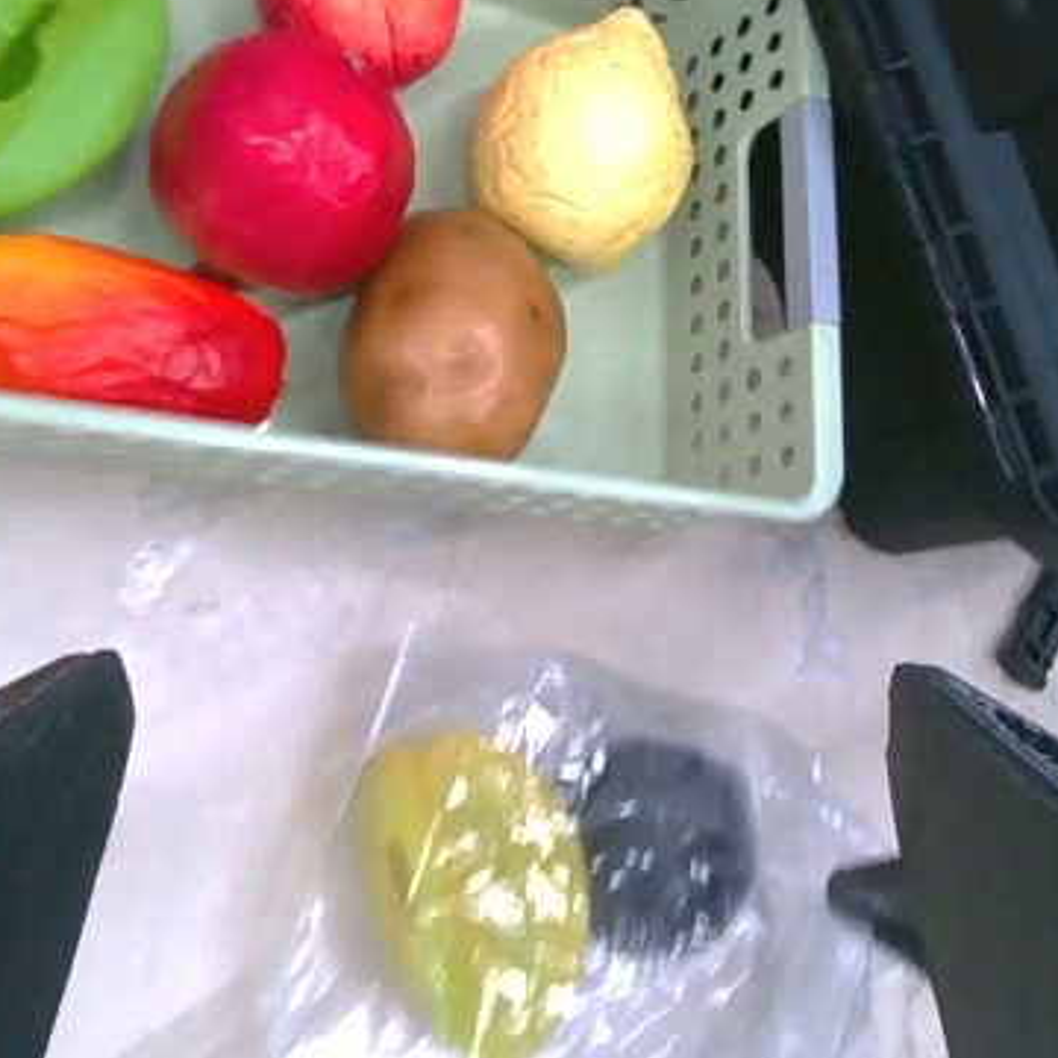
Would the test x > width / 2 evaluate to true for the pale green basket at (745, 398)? yes
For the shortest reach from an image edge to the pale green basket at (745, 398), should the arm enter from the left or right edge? right
